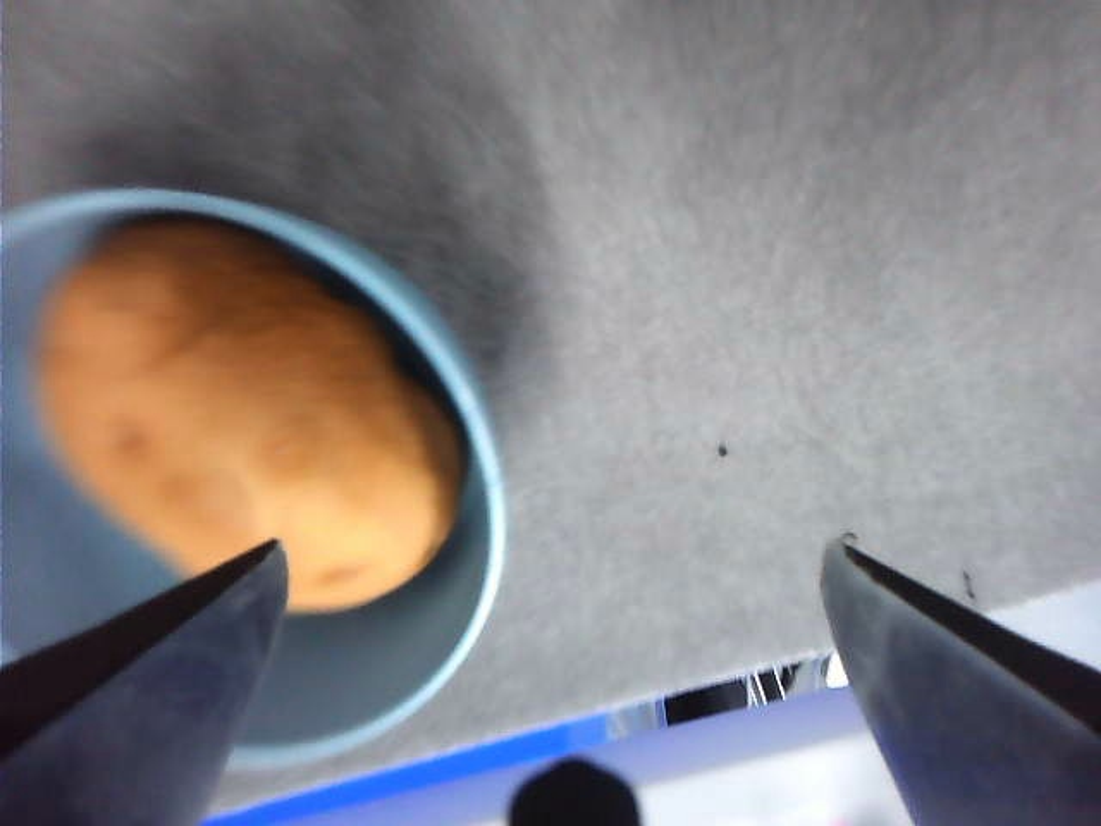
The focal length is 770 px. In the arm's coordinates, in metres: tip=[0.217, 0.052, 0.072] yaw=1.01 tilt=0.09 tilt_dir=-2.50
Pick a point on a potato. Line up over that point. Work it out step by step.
Potato: pixel (241, 431)
Going straight down, the gripper lands at: (584, 421)
Error right in the picture ≈ -0.058 m
Error up in the picture ≈ 0.019 m
Picture right, in the arm's axes = (cos(yaw), sin(yaw)) = (cos(1.01), sin(1.01)) = (0.532, 0.847)
Picture up, in the arm's axes = (-sin(yaw), cos(yaw)) = (-0.847, 0.532)
Move = error right × picture right + error up × picture up = -0.058 × (0.532, 0.847) + 0.019 × (-0.847, 0.532) = (-0.047, -0.039) m
New position = tip + move = (0.217, 0.052) + (-0.047, -0.039) = (0.170, 0.013) m
Distance to move = √((-0.047)² + (-0.039)²) = 0.061 m
Lined up already (within 0.02 m)? 0.061 ≥ 0.02, so no
